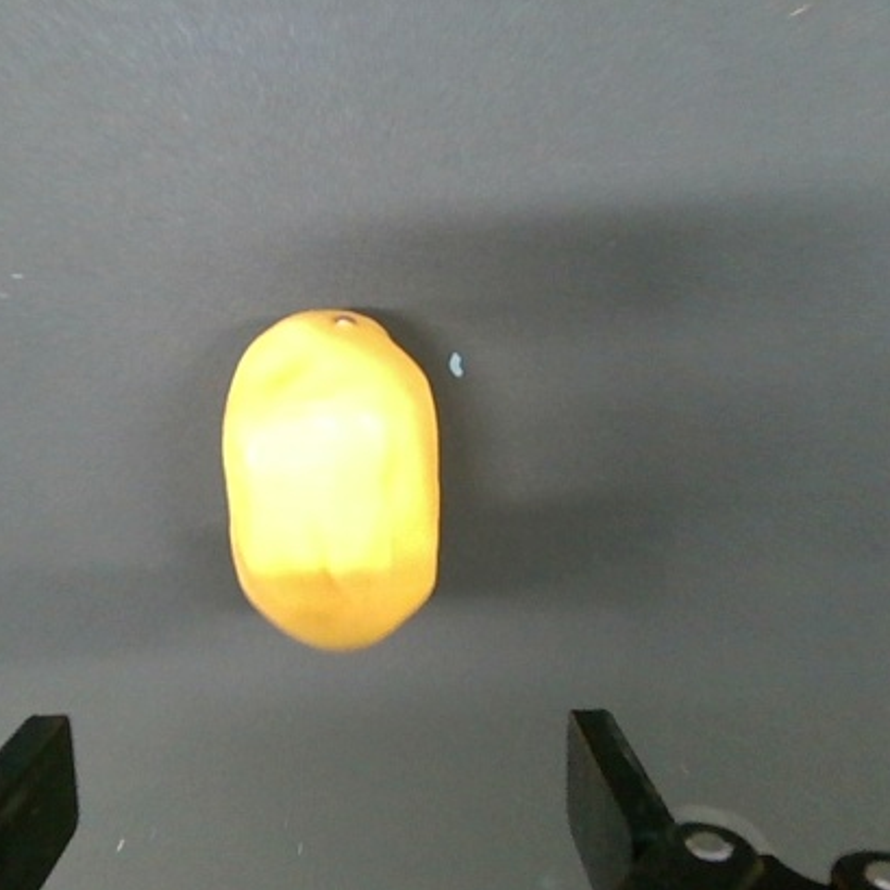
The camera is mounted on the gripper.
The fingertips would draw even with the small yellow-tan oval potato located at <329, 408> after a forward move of 3.7 centimeters.
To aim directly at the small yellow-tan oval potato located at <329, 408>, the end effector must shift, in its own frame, up.
